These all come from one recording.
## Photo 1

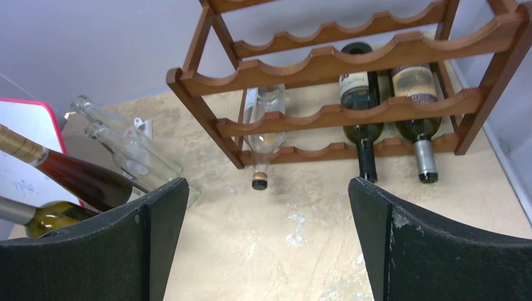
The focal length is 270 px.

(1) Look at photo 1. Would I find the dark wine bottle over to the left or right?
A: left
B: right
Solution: B
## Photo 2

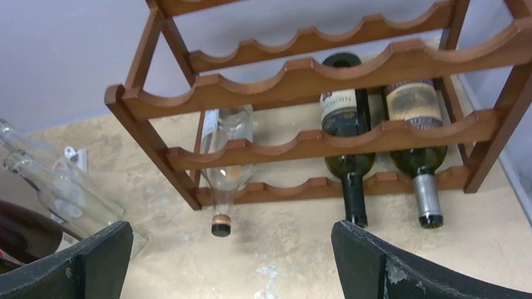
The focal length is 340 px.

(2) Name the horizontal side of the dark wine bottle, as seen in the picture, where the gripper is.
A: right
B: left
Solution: B
